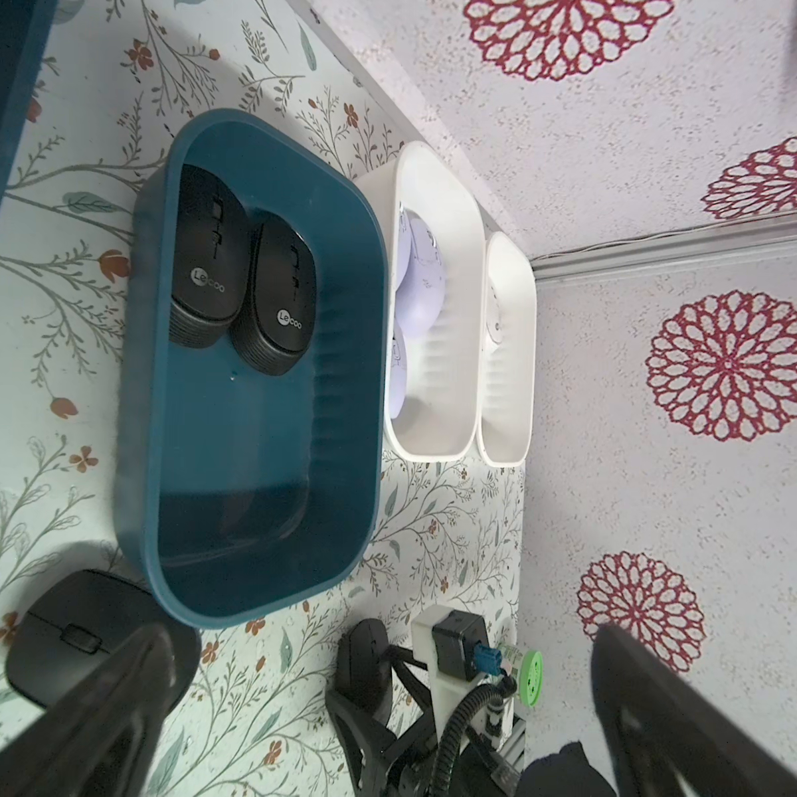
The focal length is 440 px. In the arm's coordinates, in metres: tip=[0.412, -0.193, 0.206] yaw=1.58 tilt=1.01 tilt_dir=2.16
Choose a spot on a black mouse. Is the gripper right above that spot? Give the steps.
Black mouse: pixel (212, 225)
Going straight down, the gripper lands at: (55, 513)
Error right in the image ≈ 0.067 m
Error up in the image ≈ 0.145 m
Image right, in the arm's axes = (cos(yaw), sin(yaw)) = (cos(1.58), sin(1.58)) = (-0.009, 1.000)
Image up, in the arm's axes = (-sin(yaw), cos(yaw)) = (-1.000, -0.009)
Move = error right × image right + error up × image up = 0.067 × (-0.009, 1.000) + 0.145 × (-1.000, -0.009) = (-0.146, 0.066) m
Goal = tip + move = (0.412, -0.193) + (-0.146, 0.066) = (0.266, -0.127) m
Length of the move = √((-0.146)² + 0.066²) = 0.160 m
Lined up (within 0.02 m)? 0.160 ≥ 0.02, so no
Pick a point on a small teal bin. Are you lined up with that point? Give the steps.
Small teal bin: pixel (248, 455)
Going straight down, the gripper lands at: (55, 513)
Error right in the image ≈ 0.108 m
Error up in the image ≈ 0.016 m
Image right, in the arm's axes = (cos(yaw), sin(yaw)) = (cos(1.58), sin(1.58)) = (-0.009, 1.000)
Image up, in the arm's axes = (-sin(yaw), cos(yaw)) = (-1.000, -0.009)
Move = error right × image right + error up × image up = 0.108 × (-0.009, 1.000) + 0.016 × (-1.000, -0.009) = (-0.017, 0.108) m
Goal = tip + move = (0.412, -0.193) + (-0.017, 0.108) = (0.395, -0.085) m
Length of the move = √((-0.017)² + 0.108²) = 0.109 m
Lined up (within 0.02 m)? 0.109 ≥ 0.02, so no
